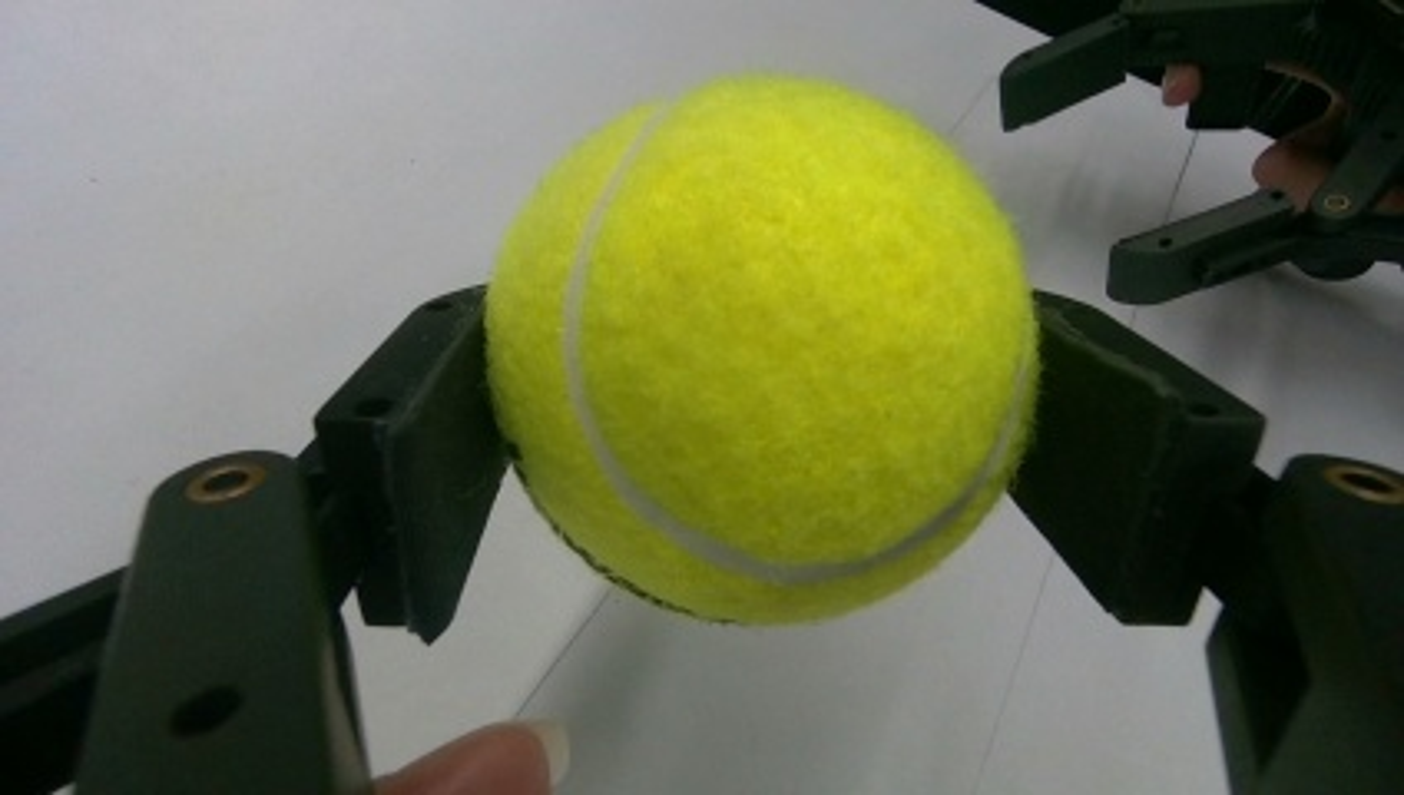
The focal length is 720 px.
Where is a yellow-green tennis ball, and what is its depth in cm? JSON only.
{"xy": [763, 332], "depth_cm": 7.4}
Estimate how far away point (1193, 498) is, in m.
0.078
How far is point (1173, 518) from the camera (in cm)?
7.9
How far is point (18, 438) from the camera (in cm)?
16.0
